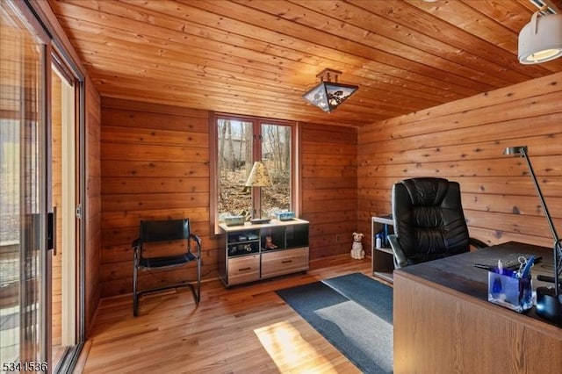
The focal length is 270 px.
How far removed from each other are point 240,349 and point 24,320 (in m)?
1.28

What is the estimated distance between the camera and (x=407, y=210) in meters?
2.22

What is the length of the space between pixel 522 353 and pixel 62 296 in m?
2.61

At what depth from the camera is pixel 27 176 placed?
3.90 ft

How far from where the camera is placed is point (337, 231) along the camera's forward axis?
4199mm

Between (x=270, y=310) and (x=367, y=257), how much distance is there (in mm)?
2108

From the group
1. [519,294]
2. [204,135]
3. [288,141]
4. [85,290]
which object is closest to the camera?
[519,294]

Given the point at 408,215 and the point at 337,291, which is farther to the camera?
the point at 337,291

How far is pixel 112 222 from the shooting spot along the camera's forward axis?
9.29 feet

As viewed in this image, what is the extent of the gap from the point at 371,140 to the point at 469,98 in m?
1.41

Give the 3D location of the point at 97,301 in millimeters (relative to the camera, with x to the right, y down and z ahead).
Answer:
(-1747, 1088, 2568)

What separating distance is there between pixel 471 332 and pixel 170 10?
206 cm

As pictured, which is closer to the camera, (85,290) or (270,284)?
(85,290)

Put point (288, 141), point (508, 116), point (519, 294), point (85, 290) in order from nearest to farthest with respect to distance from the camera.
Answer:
point (519, 294), point (85, 290), point (508, 116), point (288, 141)

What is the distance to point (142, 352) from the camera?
1.94m

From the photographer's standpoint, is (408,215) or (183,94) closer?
(408,215)

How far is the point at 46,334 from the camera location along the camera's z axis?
52.7 inches

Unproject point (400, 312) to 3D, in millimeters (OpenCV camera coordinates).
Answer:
(623, 651, 1406)

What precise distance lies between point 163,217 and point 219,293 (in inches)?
41.3

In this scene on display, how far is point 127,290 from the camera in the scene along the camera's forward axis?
114 inches

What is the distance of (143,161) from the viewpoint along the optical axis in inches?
116

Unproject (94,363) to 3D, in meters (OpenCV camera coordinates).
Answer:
(-1.26, 1.19, 1.83)

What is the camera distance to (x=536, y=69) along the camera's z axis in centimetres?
217
